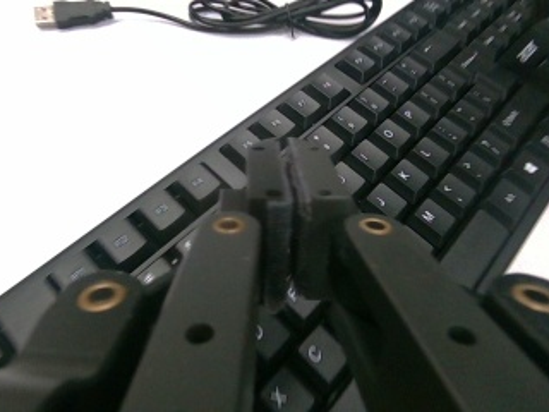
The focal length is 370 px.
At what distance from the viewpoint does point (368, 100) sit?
187 mm

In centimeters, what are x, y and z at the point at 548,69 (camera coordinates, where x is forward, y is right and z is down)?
(22.5, 16.0, -8.0)

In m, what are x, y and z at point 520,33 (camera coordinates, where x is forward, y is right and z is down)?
(0.243, 0.156, -0.110)

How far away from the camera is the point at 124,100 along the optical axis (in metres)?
0.198

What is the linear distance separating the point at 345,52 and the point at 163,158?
11.6 centimetres

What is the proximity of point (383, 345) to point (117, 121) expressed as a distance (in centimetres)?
17.6

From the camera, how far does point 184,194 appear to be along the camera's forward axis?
0.151 metres

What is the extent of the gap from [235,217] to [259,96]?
14.5 centimetres

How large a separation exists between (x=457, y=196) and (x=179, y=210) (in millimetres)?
119

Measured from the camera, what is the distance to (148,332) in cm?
6.3

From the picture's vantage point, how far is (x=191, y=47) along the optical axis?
22.8 centimetres

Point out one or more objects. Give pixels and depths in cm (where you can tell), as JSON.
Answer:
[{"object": "plug", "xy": [50, 14]}, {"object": "letter keys", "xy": [397, 136], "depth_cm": 17.8}]

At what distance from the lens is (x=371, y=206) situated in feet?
0.519

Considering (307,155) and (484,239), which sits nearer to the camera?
(307,155)

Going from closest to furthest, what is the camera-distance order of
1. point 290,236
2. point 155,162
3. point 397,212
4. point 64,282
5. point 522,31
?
point 290,236 → point 64,282 → point 397,212 → point 155,162 → point 522,31

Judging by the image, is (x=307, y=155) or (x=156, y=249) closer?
(x=307, y=155)

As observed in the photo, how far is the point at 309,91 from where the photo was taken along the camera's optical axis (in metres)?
0.189

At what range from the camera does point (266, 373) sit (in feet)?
0.401
